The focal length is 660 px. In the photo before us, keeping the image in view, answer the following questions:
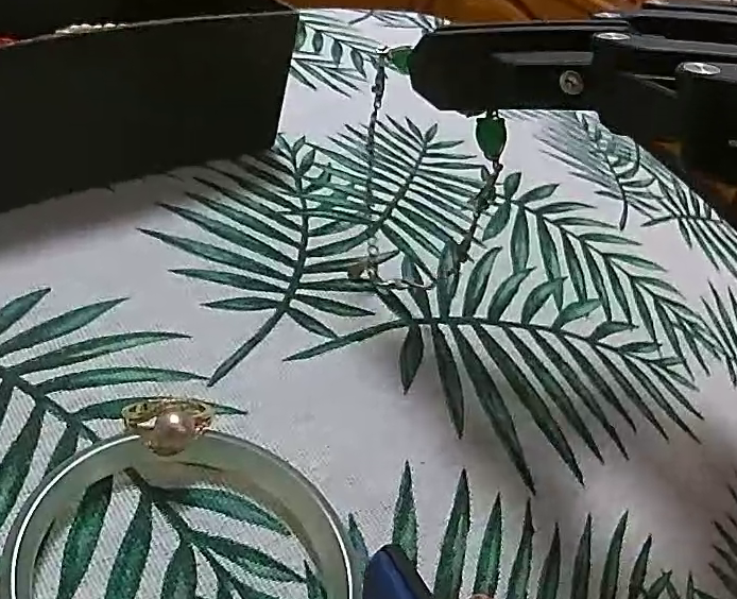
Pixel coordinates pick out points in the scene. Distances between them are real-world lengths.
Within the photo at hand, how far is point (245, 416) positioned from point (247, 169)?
0.109 m

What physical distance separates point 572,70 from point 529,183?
0.166m

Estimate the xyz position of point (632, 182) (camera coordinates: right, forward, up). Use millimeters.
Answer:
(148, 337, 66)

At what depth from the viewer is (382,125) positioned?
0.285 metres

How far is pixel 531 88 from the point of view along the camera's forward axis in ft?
0.434

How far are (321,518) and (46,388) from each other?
71 millimetres

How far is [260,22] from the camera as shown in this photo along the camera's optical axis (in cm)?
19.8

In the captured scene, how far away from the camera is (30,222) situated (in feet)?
0.586

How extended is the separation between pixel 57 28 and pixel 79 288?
0.549 feet

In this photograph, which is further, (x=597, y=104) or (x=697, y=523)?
(x=697, y=523)

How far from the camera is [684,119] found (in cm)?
10.1

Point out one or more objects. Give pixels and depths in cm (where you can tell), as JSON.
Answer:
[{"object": "green pendant", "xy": [491, 135], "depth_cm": 16.7}, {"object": "thin chain necklace", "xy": [373, 177]}, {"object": "gold pearl ring", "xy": [166, 423]}]

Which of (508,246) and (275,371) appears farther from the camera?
(508,246)

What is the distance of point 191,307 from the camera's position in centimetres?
17.3

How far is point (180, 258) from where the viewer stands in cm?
18.5

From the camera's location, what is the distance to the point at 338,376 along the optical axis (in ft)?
0.559

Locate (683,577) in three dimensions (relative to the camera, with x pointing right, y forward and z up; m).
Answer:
(0.095, 0.160, -0.072)

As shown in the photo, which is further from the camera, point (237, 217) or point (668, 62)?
point (237, 217)
